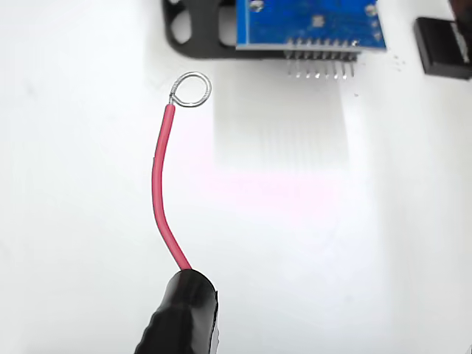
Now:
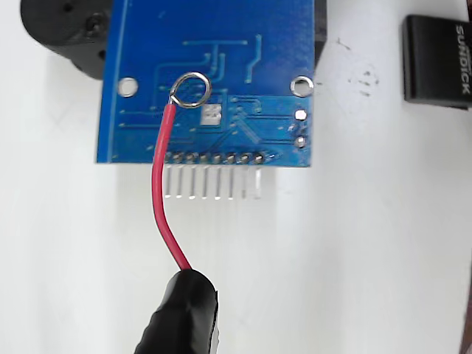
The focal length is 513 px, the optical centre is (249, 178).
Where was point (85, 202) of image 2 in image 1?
[184, 142]
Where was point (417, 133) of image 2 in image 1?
[439, 92]
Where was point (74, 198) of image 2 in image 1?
[173, 140]
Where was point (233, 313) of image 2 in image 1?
[323, 225]
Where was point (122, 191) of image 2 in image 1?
[219, 132]
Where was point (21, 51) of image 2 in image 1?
[120, 41]
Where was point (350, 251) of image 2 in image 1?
[409, 171]
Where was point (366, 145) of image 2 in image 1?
[404, 99]
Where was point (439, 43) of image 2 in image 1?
[441, 33]
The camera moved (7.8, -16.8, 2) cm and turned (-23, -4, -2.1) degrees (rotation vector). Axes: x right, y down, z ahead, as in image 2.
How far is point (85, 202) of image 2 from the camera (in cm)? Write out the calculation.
Match in image 1: (184, 142)
Lens distortion: too large to triangulate
Depth by eye: about 28.1 cm
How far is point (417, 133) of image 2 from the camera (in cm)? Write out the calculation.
Match in image 1: (439, 92)
Lens distortion: too large to triangulate
Depth by eye: about 27.6 cm
